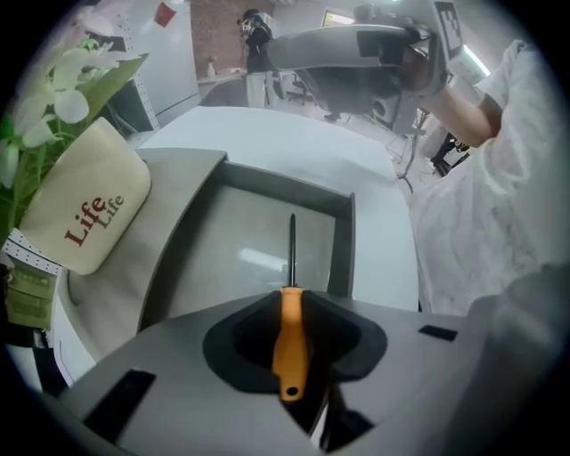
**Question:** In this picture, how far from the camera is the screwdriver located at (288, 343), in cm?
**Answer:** 7.8 cm

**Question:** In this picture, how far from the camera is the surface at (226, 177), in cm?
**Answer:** 14.5 cm

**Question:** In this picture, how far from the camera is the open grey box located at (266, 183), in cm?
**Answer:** 14.1 cm

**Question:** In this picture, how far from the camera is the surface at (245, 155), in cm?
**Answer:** 19.7 cm

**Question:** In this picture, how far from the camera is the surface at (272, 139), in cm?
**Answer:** 22.7 cm

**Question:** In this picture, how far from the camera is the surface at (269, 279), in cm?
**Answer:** 11.6 cm

